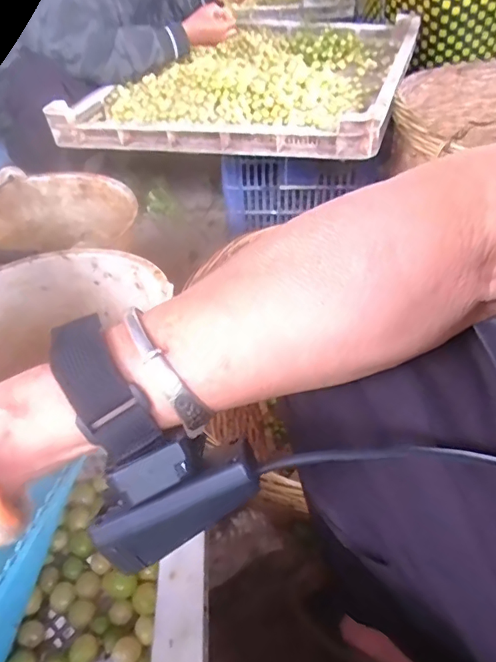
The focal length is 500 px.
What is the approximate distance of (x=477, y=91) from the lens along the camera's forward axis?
3.465 feet

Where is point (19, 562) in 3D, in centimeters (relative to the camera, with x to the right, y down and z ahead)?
(-11.0, 11.1, 23.7)

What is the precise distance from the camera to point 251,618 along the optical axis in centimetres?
52.5

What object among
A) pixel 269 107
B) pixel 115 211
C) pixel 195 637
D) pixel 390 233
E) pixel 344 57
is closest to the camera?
pixel 390 233

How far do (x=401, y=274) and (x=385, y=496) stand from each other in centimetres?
12.6

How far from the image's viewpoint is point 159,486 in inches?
7.51

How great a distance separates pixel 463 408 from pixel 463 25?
1.343 m

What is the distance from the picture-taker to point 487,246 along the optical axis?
186mm

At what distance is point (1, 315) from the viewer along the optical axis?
28.44 inches

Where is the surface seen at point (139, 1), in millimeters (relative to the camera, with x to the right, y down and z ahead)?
(-255, -772, 1192)

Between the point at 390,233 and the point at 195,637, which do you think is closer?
the point at 390,233

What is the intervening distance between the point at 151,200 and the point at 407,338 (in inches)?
44.07

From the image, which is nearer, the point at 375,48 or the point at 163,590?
the point at 163,590

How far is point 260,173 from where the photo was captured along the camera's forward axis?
1.024 meters

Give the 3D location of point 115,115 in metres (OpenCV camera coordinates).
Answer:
(-0.249, -0.404, 0.948)

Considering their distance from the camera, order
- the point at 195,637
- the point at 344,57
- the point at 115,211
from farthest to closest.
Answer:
the point at 344,57
the point at 115,211
the point at 195,637

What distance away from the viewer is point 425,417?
0.778 feet

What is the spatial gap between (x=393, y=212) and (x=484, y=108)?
1.086 metres

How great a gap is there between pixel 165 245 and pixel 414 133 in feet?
1.953

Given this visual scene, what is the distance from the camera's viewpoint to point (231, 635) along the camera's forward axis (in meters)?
0.519

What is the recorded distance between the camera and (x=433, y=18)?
124.2 centimetres

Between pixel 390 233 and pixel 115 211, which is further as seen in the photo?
pixel 115 211

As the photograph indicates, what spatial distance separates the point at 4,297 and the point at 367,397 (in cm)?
63.1
